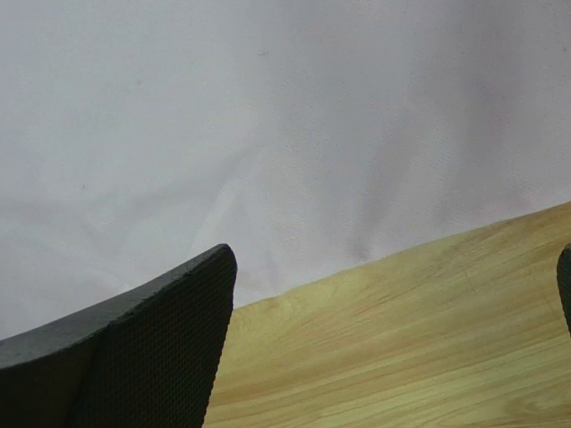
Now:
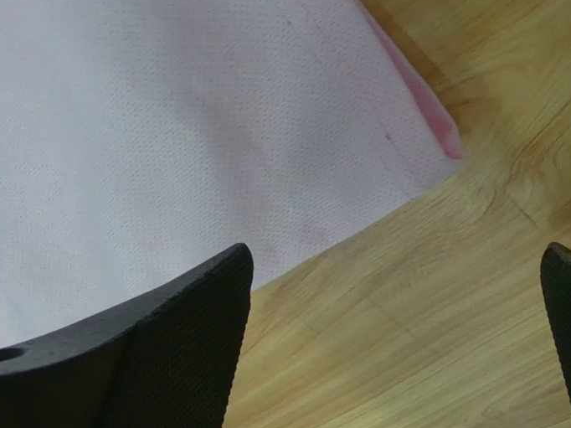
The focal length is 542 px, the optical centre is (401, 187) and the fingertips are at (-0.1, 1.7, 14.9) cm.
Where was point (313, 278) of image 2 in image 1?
[491, 240]
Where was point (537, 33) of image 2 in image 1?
out of view
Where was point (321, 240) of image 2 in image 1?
[523, 206]
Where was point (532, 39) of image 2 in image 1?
out of view
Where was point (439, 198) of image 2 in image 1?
out of view
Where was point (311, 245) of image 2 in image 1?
[514, 208]
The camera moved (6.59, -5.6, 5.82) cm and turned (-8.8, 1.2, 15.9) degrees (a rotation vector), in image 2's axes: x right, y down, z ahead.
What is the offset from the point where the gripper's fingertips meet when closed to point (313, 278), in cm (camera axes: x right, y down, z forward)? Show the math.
Match in image 1: (491, 240)
Lens distortion: small
With the camera's turn undone = (491, 240) rotated by (8.8, -1.2, -15.9) degrees = (479, 133)
Parallax in x = 479 - 313 = 166 px
Pixels from centre = 479 - 401 = 78 px
Depth = (focal length * move right - pixels from centre * move ahead) / parallax = (542 * 6.59 - 78 * 5.82) / 166 = (3571.78 - 453.96) / 166 = 3117.82 / 166 = 18.8 cm
Right of the camera = (x - centre x) * depth / focal length = (313 - 401) * 18.8 / 542 = -3.1 cm
Down from the camera = (y - centre y) * depth / focal length = (278 - 187) * 18.8 / 542 = 3.2 cm
Offset = (right, down, depth) - fingertips = (-3.1, 3.2, 18.8) - (-0.1, 1.7, 14.9) = (-3.0, 1.5, 3.9) cm
Is that point where the fingertips would close? no
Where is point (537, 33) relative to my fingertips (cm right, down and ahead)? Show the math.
Match in image 1: out of view, so can't triangulate
Depth by eye ≈ 13.2 cm
Right of the camera = (x - centre x) * depth / focal length = (537 - 401) * 13.2 / 542 = 3.3 cm
Down from the camera = (y - centre y) * depth / focal length = (33 - 187) * 13.2 / 542 = -3.8 cm
Offset = (right, down, depth) - fingertips = (3.3, -3.8, 13.2) - (-0.1, 1.7, 14.9) = (3.4, -5.5, -1.7) cm
Is that point where the fingertips would close? no
